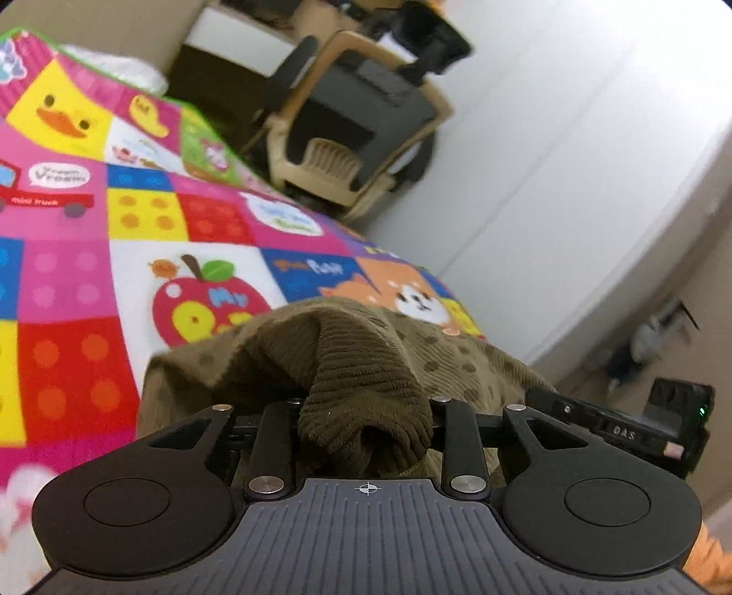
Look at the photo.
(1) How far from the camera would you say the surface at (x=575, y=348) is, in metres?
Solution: 0.858 metres from the camera.
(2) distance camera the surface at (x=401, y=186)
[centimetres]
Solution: About 124.8 centimetres.
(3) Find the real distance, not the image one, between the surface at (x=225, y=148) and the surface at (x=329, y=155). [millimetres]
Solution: They're about 343 millimetres apart.
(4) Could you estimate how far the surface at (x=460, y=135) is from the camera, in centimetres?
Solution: The depth is 107.4 centimetres.
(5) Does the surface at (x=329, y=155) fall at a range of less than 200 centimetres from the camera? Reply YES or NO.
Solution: YES
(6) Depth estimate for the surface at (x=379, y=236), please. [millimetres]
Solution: Somewhere near 1311 millimetres.
